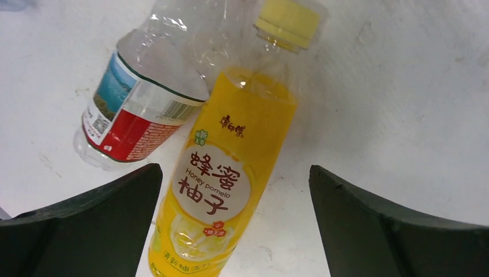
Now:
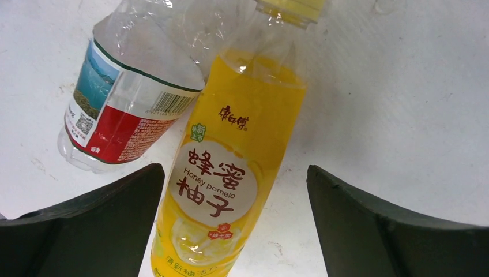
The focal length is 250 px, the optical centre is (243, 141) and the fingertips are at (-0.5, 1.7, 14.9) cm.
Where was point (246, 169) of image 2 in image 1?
[241, 172]
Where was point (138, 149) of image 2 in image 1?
[145, 150]
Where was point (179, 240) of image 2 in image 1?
[177, 236]
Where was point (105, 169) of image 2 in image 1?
[114, 167]
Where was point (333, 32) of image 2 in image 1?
[323, 57]
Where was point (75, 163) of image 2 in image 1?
[88, 159]
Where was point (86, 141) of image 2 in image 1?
[101, 140]
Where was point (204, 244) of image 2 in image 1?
[200, 240]
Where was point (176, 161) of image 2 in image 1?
[179, 162]
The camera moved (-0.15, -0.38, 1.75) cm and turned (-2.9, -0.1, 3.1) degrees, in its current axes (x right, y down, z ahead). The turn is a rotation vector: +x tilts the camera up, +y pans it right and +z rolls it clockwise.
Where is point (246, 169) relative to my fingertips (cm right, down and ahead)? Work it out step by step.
In image 1: (241, 172)
Lens distortion: small
With the camera's turn undone = (241, 172) rotated by (2.9, 0.1, -3.1) degrees = (243, 159)
Parallax in y = 159 − 169 = -10 px
Pixels from centre = 159 − 141 = 18 px
Depth = (focal length × move down − pixels from centre × move ahead) ÷ parallax = (250 × (-0.38) − 18 × 1.75) ÷ (-10) = (-95 − 31.5) ÷ (-10) = -126.5 ÷ (-10) = 12.7 cm
Right of the camera = (x − centre x) × depth ÷ focal length = (246 − 243) × 12.7 ÷ 250 = 0.2 cm
Down from the camera = (y − centre y) × depth ÷ focal length = (169 − 141) × 12.7 ÷ 250 = 1.4 cm
From the fingertips = (right, down, depth) − fingertips = (0.2, 1.4, 12.7) − (-0.5, 1.7, 14.9) = (0.7, -0.3, -2.2) cm
Between the fingers? no
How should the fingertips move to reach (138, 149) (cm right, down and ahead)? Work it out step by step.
In image 1: (145, 150)
Lens distortion: small
With the camera's turn undone = (145, 150) rotated by (2.9, 0.1, -3.1) degrees = (146, 143)
Parallax in x = 146 − 138 = 8 px, too small to triangulate
Depth by eye ≈ 15.5 cm
Right of the camera = (x − centre x) × depth ÷ focal length = (138 − 243) × 15.5 ÷ 250 = -6.5 cm
Down from the camera = (y − centre y) × depth ÷ focal length = (149 − 141) × 15.5 ÷ 250 = 0.5 cm
From the fingertips = (right, down, depth) − fingertips = (-6.5, 0.5, 15.5) − (-0.5, 1.7, 14.9) = (-6.0, -1.2, 0.6) cm
Between the fingers? no
